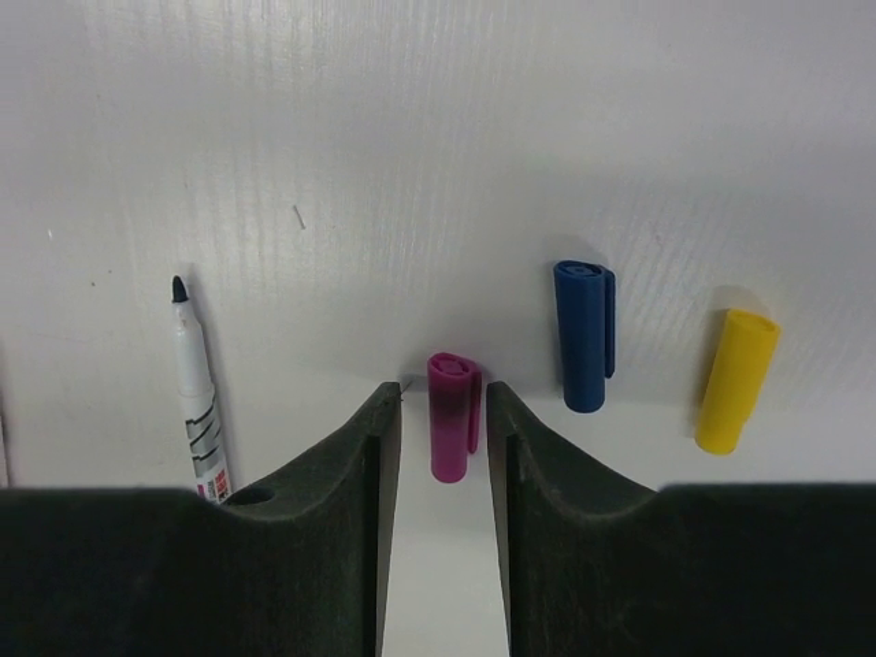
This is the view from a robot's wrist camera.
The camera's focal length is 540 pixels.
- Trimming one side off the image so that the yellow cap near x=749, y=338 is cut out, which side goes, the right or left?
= right
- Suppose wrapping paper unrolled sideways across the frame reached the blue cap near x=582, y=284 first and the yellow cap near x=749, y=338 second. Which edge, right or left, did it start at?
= left
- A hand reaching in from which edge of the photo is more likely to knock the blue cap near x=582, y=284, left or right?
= right
